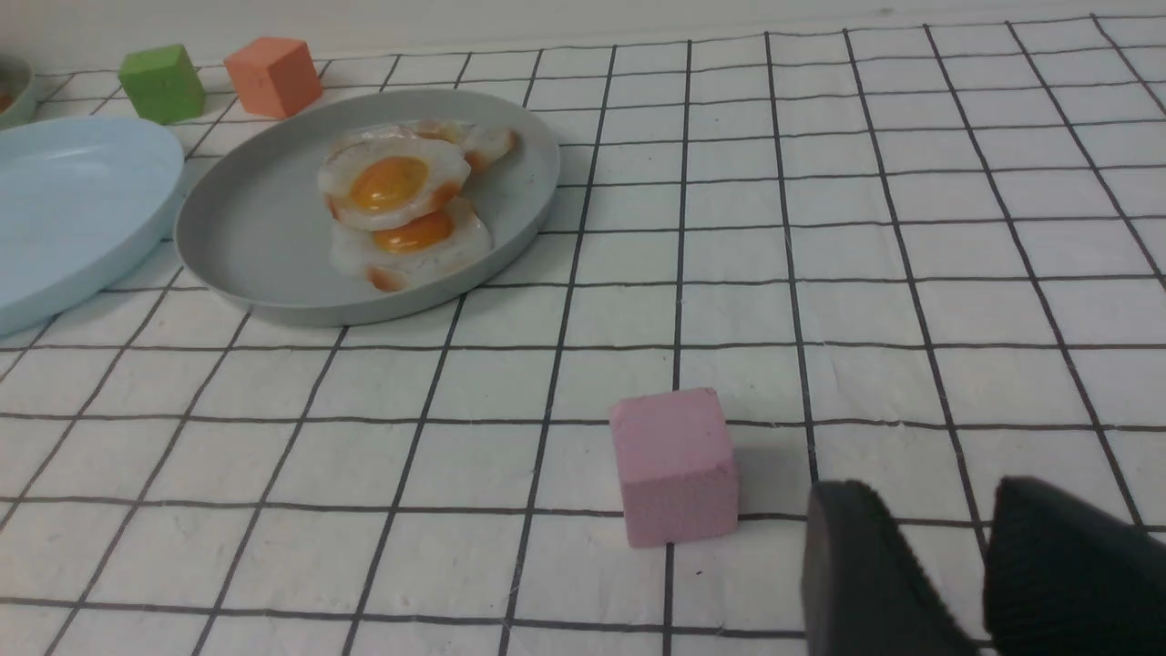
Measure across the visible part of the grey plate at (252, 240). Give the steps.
Real size ≈ 18.3 cm
Edge pixels: (181, 259), (559, 158)
Size in pixels = √((559 − 181)² + (259 − 158)²) = 391 px
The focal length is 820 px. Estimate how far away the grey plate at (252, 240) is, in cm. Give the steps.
Distance from the camera = focal length × real size / size in pixels = 820 × 18.3 / 391 = 38.4 cm
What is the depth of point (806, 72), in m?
0.487
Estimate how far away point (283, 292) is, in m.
0.377
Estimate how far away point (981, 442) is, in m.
0.283
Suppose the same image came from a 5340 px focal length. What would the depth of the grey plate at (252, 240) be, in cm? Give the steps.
Distance from the camera = focal length × real size / size in pixels = 5340 × 18.3 / 391 = 249.9 cm
